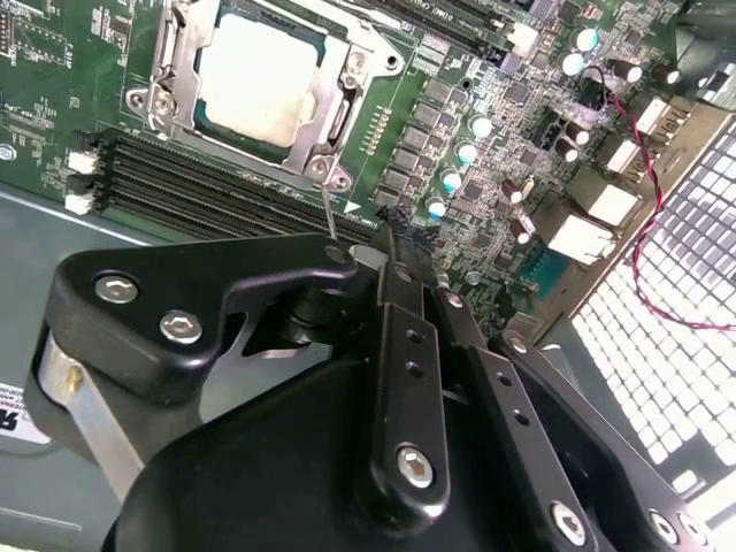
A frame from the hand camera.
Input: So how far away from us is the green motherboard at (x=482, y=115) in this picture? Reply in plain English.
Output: The depth is 19.4 cm.
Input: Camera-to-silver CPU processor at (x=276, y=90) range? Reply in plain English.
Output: Somewhere near 18.3 cm.
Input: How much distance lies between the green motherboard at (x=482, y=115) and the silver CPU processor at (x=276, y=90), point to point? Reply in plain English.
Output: Roughly 8.7 cm in a straight line.
